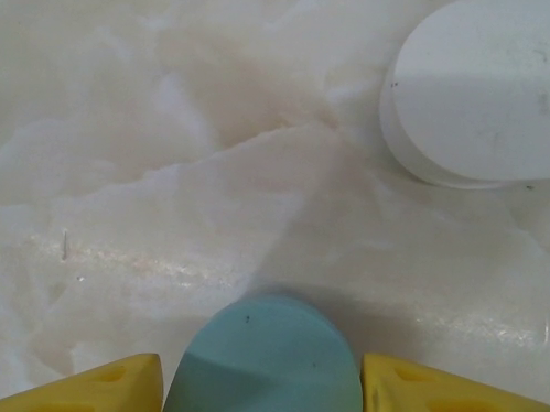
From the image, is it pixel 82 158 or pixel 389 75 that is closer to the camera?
pixel 389 75

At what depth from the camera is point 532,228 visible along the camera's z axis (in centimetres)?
11.2

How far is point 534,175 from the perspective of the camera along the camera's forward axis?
0.291ft

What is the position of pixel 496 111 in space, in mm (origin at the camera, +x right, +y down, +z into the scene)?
(45, -19, 89)

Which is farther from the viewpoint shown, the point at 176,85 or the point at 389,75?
the point at 176,85

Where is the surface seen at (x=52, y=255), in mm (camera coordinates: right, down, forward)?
(-62, 14, 117)

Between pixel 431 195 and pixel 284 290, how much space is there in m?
0.045

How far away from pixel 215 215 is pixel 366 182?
0.041 m

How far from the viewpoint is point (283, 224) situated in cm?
11.5

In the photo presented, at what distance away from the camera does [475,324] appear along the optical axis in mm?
111

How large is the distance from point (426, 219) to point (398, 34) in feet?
0.164

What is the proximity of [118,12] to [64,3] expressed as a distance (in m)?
0.017

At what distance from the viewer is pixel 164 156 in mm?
118

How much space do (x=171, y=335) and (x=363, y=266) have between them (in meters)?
0.054

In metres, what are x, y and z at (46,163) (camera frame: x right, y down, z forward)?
(-0.065, -0.012, 0.120)

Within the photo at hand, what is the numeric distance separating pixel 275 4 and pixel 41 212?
0.087 meters

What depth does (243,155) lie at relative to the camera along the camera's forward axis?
117 mm

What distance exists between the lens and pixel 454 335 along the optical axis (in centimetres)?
11.1

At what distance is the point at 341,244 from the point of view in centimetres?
11.4

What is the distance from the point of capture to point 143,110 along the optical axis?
0.392 feet
